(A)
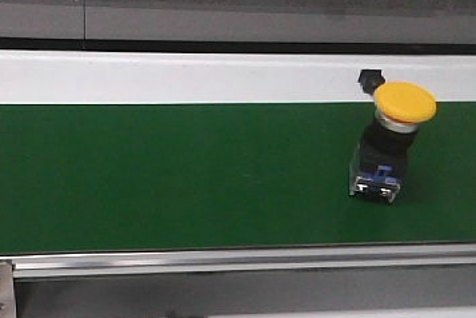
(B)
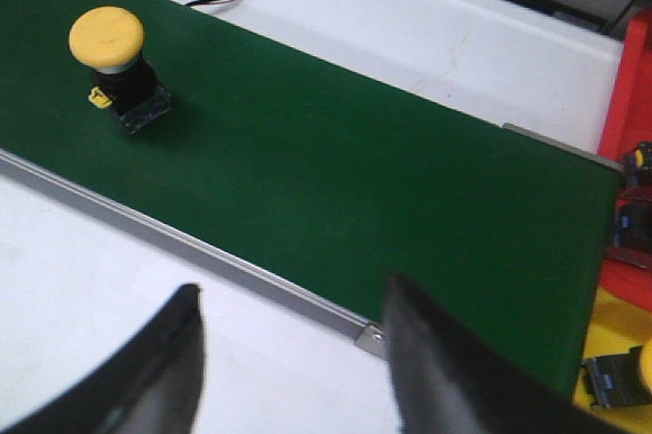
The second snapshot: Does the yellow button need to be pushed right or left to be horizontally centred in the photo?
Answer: Right
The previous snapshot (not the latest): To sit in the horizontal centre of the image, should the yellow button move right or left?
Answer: Left
